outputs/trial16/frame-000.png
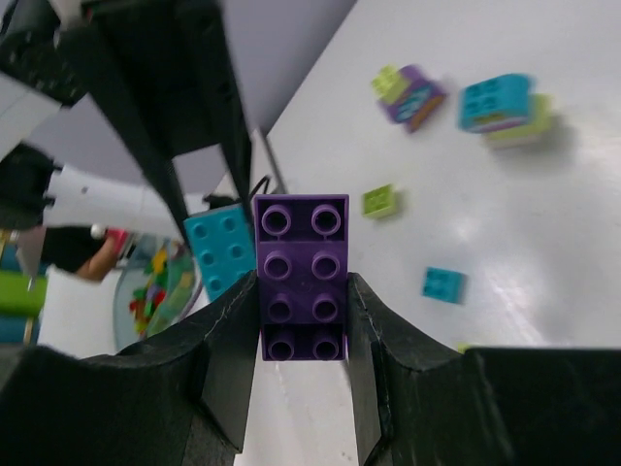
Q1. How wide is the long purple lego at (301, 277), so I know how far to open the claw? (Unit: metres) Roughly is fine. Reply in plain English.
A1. A gripper closing on the long purple lego at (301, 277) needs an opening of about 0.03 m.

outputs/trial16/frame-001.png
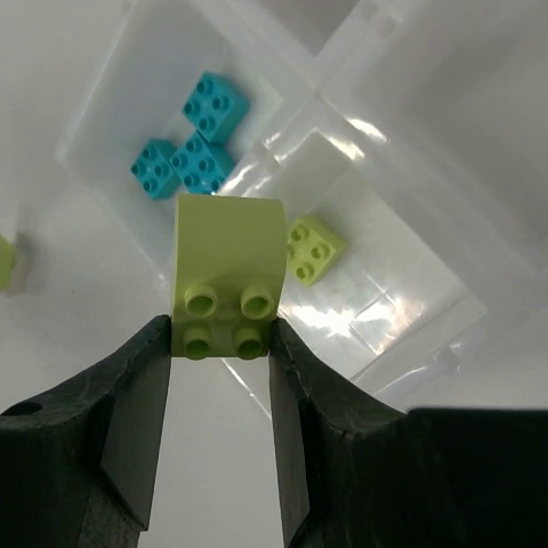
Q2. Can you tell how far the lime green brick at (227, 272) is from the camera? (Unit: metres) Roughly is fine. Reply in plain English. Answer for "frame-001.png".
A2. Looking through the camera, the lime green brick at (227, 272) is about 0.12 m away.

